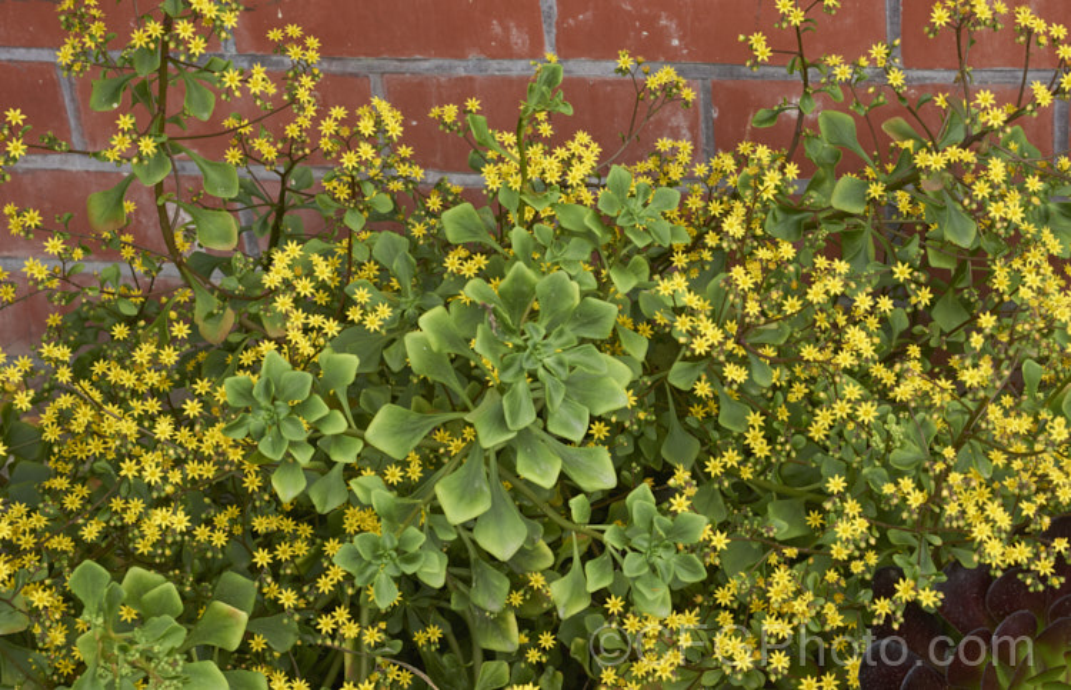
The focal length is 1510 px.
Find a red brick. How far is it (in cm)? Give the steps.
Pixel: (780, 133)
Opposite edges: (714, 116), (1051, 122)
Size in the image = sqrt((1051 - 714)^2 + (122 - 116)^2) = 337 px
Physical size ≈ 25.2 cm
Depth = focal length * physical size / size in the image = 1510 * 25.2 / 337 = 112.9 cm
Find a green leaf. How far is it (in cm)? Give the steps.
Pixel: (401, 429)
Opposite edges: (364, 437), (461, 415)
Size in the image = sqrt((461 - 364)^2 + (437 - 415)^2) = 99 px
Physical size ≈ 5.5 cm
Depth = focal length * physical size / size in the image = 1510 * 5.5 / 99 = 83.9 cm
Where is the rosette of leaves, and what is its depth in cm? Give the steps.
Pixel: (290, 416)
Opposite edges: (284, 500), (289, 363)
Size in the image = sqrt((289 - 284)^2 + (500 - 363)^2) = 137 px
Physical size ≈ 7.5 cm
Depth = focal length * physical size / size in the image = 1510 * 7.5 / 137 = 82.7 cm
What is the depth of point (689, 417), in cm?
95.0
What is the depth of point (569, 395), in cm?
82.4
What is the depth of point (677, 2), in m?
1.106
